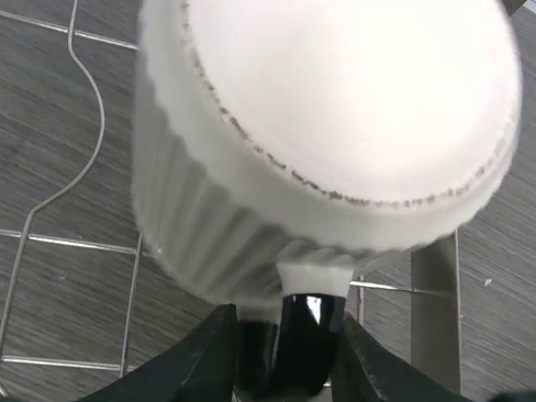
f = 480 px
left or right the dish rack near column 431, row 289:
Right.
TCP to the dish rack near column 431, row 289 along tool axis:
7.0 cm.
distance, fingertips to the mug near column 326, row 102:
7.7 cm.
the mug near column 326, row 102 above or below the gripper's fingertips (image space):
Above.
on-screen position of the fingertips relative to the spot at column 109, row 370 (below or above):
Above.
